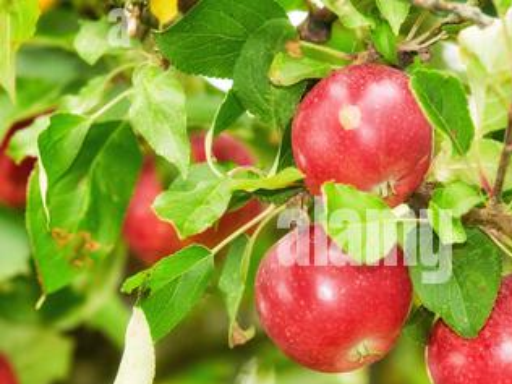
Along the camera's viewing axis, the ripe red apple located at (511, 373) is 69.6 centimeters out.
From the lens, the green leaf located at (80, 196) is about 80.2 centimeters away.
Between the surface at (169, 112) and the surface at (93, 157), the one that lies farther from the camera is the surface at (93, 157).
In camera coordinates, the surface at (472, 260) has a depth of 67.6 centimeters.
